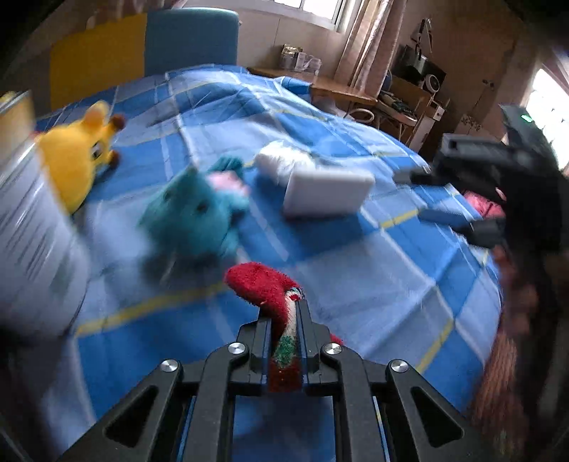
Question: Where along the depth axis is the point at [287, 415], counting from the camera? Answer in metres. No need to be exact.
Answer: 0.12 metres.

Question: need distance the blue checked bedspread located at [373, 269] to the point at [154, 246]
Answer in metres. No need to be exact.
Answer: 0.22 metres.

